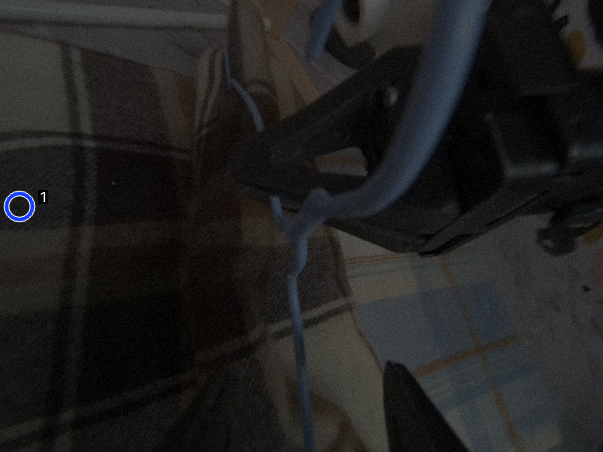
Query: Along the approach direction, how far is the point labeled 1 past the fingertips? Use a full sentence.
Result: The along-axis distance from the fingertips to the point labeled 1 works out to 6.9 cm.
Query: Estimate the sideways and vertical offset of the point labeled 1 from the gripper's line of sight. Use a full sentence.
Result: To aim the arm at the point labeled 1, jog it 13.9 cm left and 2.2 cm up.
